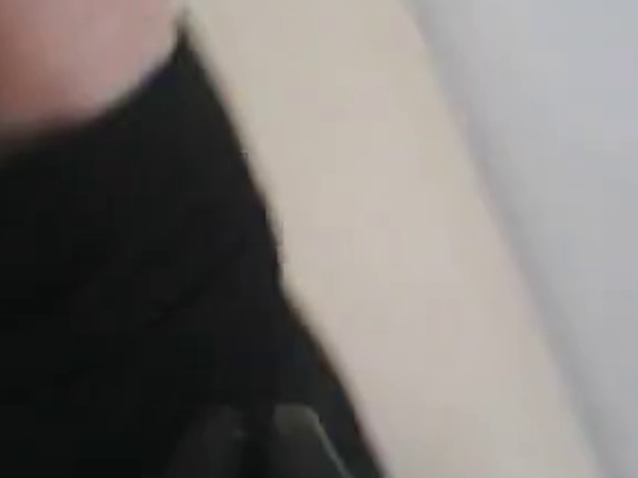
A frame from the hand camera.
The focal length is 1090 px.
- Which is at less depth: the black sleeve at (71, 317) or pixel (597, 12)?
A: the black sleeve at (71, 317)
B: pixel (597, 12)
- A
- Give me the range from the camera to pixel (105, 450).
A: 8.9 inches
B: 12.9 inches
- A
- Which has more distance from the camera: pixel (610, 430) or pixel (83, 204)?
A: pixel (83, 204)
B: pixel (610, 430)
- B
